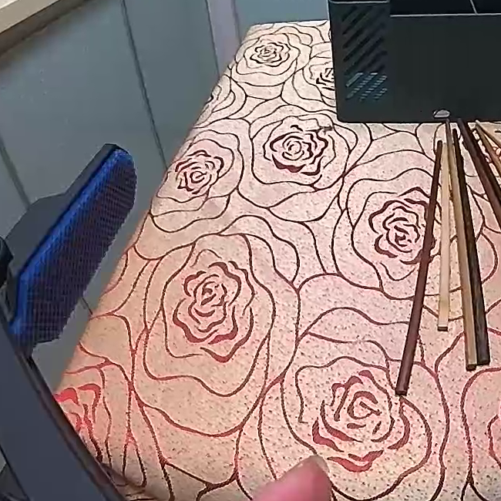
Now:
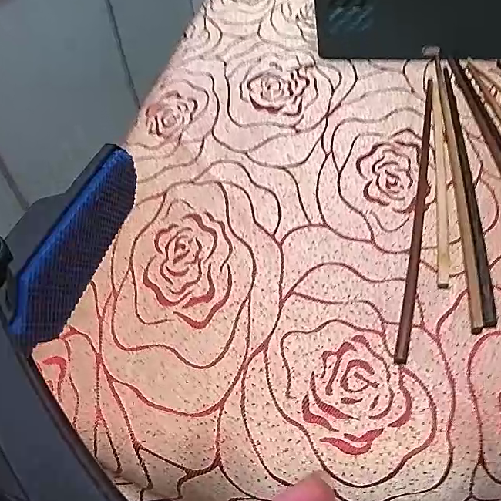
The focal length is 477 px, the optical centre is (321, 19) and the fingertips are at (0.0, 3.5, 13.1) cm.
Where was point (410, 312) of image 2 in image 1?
[412, 351]
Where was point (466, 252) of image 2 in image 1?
[465, 299]
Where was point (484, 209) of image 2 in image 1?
[483, 261]
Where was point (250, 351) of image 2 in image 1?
[267, 382]
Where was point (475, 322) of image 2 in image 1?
[470, 360]
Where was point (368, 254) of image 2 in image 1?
[377, 300]
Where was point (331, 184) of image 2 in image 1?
[345, 238]
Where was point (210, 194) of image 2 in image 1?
[235, 245]
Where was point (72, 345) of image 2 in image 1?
[107, 374]
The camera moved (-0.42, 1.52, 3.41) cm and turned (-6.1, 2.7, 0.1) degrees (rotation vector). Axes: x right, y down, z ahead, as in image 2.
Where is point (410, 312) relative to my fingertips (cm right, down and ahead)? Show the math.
Same point in image 1: (412, 351)
Lens distortion: too large to triangulate
Estimated depth ≈ 20.7 cm
Right of the camera ≈ 4.5 cm
Down from the camera ≈ 15.0 cm
Offset = (right, down, depth) - fingertips = (4.5, 15.0, 20.7) - (0.0, 3.5, 13.1) = (4.5, 11.5, 7.6) cm
Between the fingers? no
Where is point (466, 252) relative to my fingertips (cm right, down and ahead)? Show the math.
Same point in image 1: (465, 299)
Lens distortion: too large to triangulate
Estimated depth ≈ 23.8 cm
Right of the camera ≈ 8.2 cm
Down from the camera ≈ 13.2 cm
Offset = (right, down, depth) - fingertips = (8.2, 13.2, 23.8) - (0.0, 3.5, 13.1) = (8.2, 9.7, 10.7) cm
Between the fingers? no
